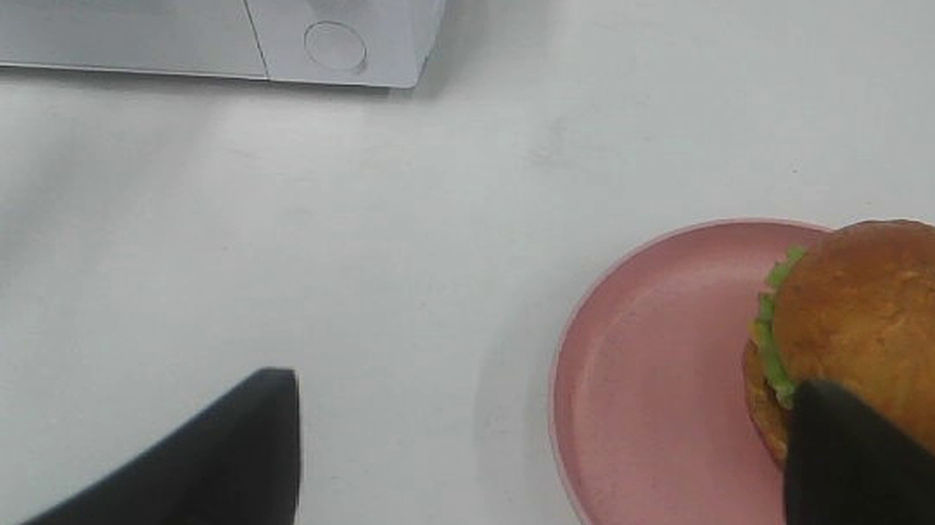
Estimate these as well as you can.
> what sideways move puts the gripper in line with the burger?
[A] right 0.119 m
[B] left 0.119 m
[A] right 0.119 m
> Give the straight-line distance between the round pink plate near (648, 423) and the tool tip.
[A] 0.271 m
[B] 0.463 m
[A] 0.271 m
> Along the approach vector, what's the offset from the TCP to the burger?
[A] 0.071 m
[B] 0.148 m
[B] 0.148 m
